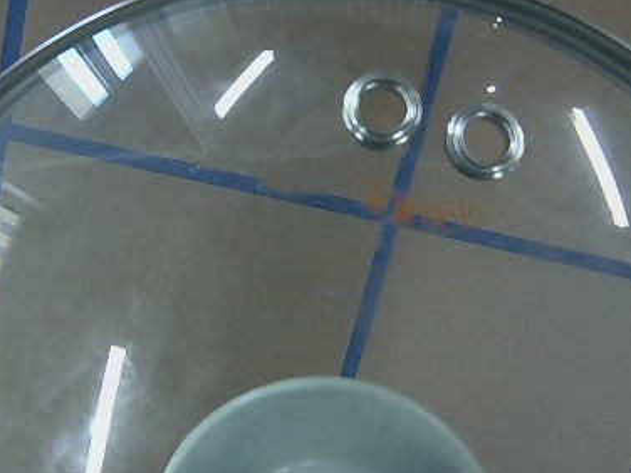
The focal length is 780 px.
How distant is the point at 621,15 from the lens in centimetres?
45.7

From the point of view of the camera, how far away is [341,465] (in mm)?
147

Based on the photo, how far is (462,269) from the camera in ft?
1.50

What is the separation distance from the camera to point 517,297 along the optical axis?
455mm

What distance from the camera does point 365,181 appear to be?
1.422 feet

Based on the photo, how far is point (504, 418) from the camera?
0.46 metres

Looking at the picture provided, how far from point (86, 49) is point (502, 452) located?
0.36 m

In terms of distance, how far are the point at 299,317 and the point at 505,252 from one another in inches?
4.86

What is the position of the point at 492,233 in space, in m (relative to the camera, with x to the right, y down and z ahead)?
(0.100, -0.001, 0.448)

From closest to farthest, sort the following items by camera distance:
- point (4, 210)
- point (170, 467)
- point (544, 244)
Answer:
1. point (170, 467)
2. point (4, 210)
3. point (544, 244)

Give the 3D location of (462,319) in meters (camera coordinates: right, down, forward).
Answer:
(0.086, 0.049, 0.463)

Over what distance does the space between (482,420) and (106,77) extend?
1.119 ft

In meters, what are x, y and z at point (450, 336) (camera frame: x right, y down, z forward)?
(0.079, 0.059, 0.465)

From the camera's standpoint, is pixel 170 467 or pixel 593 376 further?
pixel 593 376

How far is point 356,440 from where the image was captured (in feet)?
0.49

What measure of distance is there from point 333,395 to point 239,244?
9.31 inches

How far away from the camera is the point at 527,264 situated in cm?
45.0

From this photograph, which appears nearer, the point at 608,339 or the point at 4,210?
the point at 4,210

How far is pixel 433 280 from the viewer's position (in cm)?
46.0

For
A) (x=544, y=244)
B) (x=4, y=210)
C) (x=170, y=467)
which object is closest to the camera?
(x=170, y=467)

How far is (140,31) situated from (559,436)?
361 millimetres

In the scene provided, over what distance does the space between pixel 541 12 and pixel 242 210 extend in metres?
0.22
